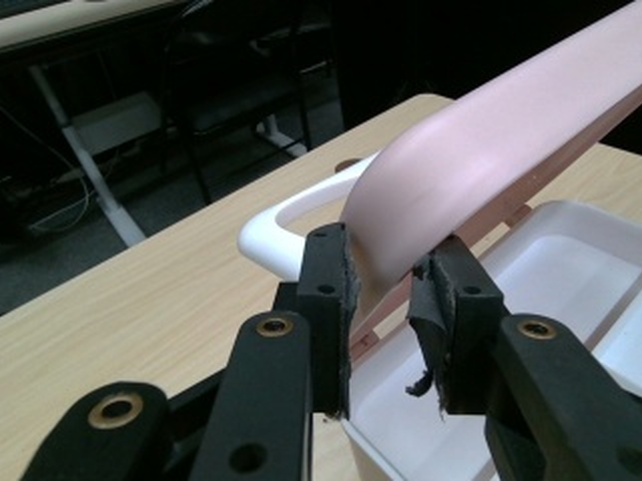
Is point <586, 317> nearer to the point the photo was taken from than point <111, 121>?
yep

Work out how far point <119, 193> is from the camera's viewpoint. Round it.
1.8m

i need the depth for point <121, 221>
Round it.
1.6m

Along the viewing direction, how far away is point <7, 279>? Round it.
1.5m

